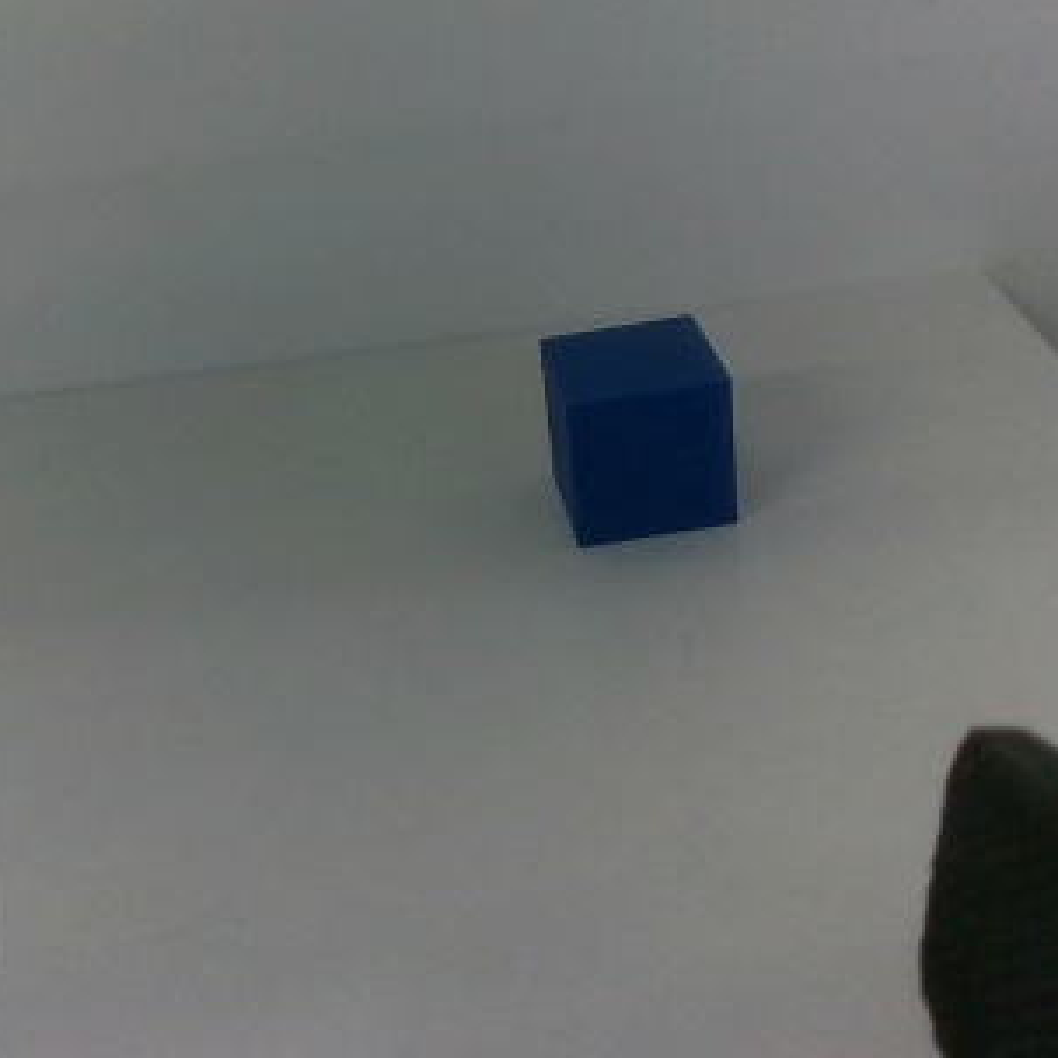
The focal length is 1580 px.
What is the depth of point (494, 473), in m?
0.552
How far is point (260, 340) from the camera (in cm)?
66.1
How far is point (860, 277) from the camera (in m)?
0.645
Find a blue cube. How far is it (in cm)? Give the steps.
Position in the image: (637, 427)
Edges: (627, 327), (659, 534)
Apparent size = √((659 − 627)² + (534 − 327)²) = 209 px
Real size ≈ 6.6 cm
Distance = focal length × real size / apparent size = 1580 × 6.6 / 209 = 49.9 cm
